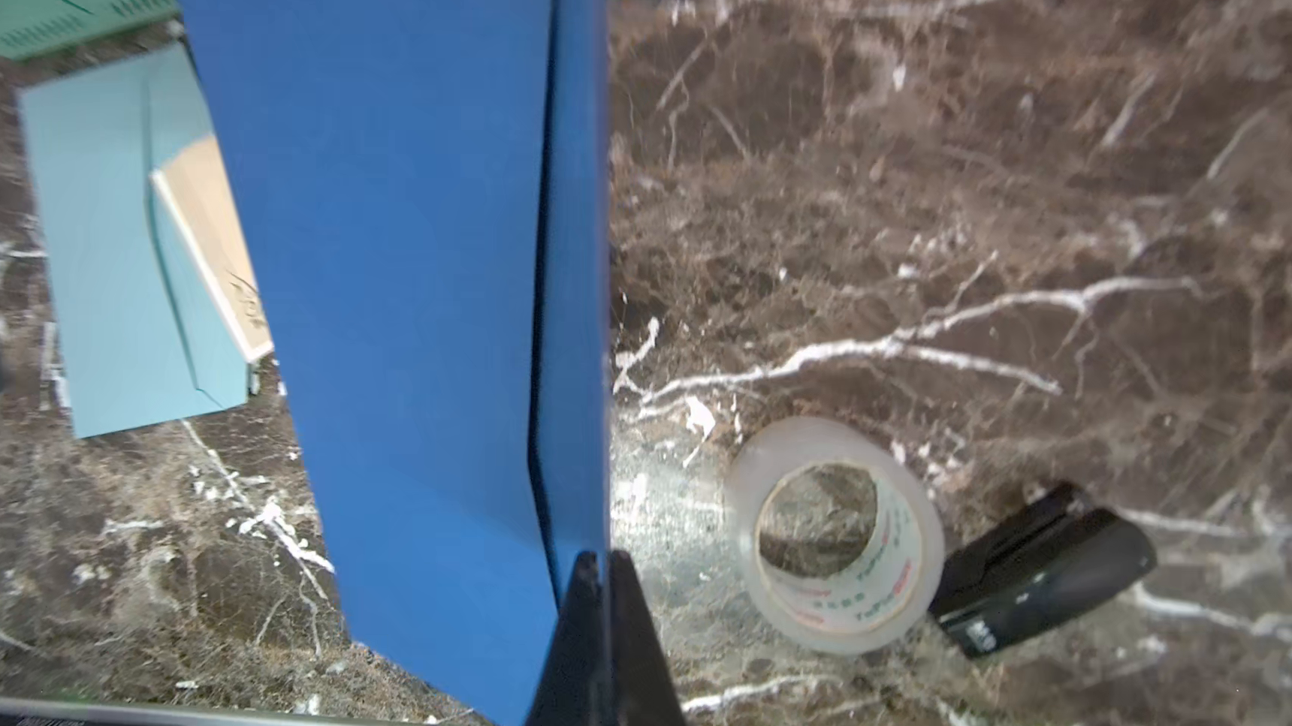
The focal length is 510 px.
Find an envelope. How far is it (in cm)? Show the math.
Position in the image: (156, 365)
Opposite edges: (106, 65), (165, 419)
Size in the image = sqrt((165 - 106)**2 + (419 - 65)**2) = 359 px
Real size ~ 21.9 cm
Distance = focal length * real size / size in the image = 510 * 21.9 / 359 = 31.1 cm
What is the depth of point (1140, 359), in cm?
27.2
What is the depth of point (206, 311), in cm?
32.4
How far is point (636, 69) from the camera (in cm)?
29.6
